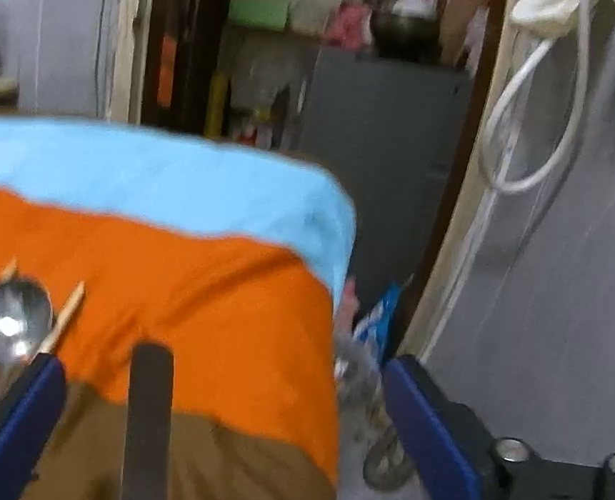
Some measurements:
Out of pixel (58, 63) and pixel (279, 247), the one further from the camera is pixel (58, 63).
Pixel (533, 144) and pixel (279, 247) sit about 26.0 in from each other.
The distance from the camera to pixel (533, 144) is 29.2 in.
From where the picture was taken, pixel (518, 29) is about 23.5 in away.
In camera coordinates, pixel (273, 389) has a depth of 8.1 in.
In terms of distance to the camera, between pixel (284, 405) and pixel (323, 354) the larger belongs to pixel (323, 354).
